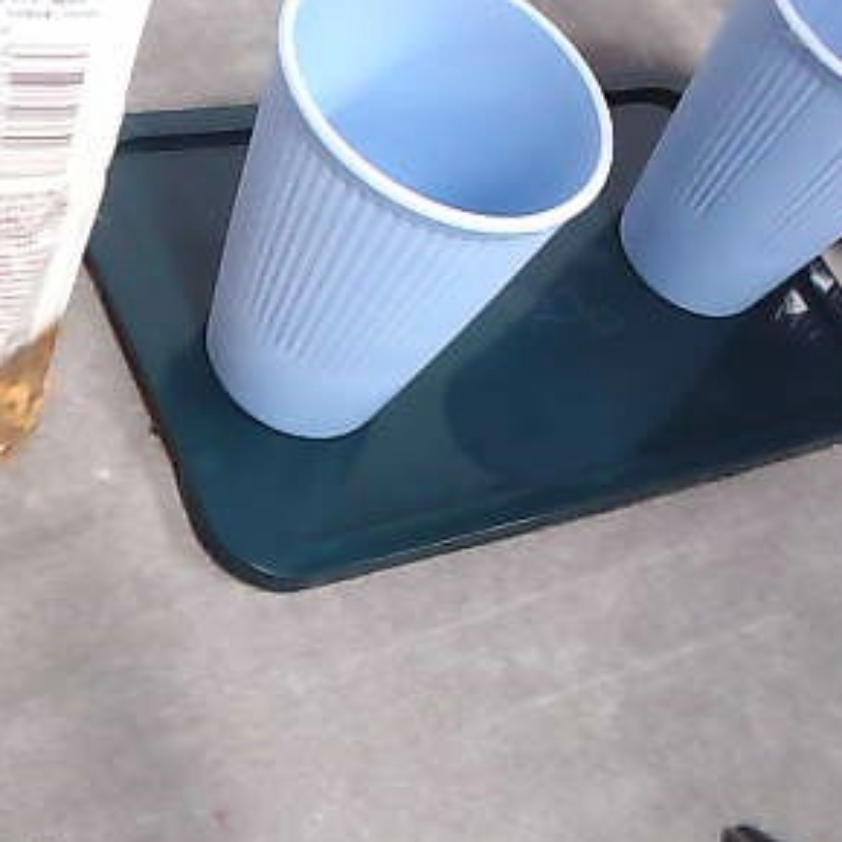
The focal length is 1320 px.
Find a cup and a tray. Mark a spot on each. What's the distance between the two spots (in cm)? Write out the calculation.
Cup: pixel (434, 126), depth ~ 35.2 cm
Tray: pixel (587, 396), depth ~ 43.8 cm
Difference across the image ~ 8.6 cm
Depth difference = 43.8 - 35.2 = 8.6 cm
Straight-line distance = sqrt(difference across the image**2 + depth difference**2) = sqrt(8.6**2 + 8.6**2) = 12.2 cm
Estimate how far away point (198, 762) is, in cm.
34.4
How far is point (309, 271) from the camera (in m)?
0.319
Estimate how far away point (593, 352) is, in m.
0.448
